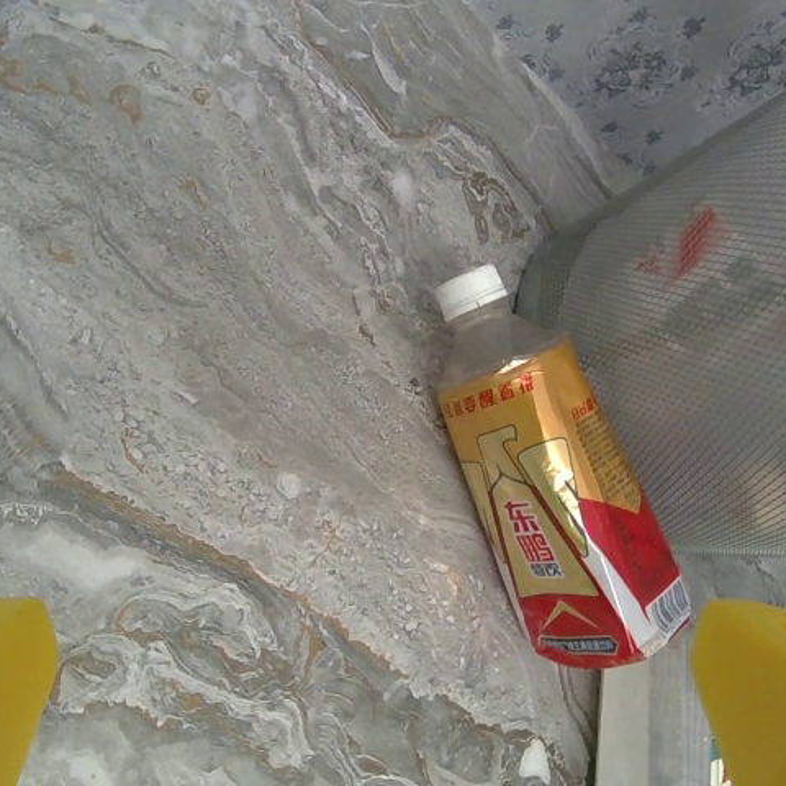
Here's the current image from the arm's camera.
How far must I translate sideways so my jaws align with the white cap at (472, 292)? Right: 44 millimetres.
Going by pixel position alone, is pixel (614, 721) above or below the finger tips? Below.
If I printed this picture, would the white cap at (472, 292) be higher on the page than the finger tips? Yes.
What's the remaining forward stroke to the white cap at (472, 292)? 208 millimetres.
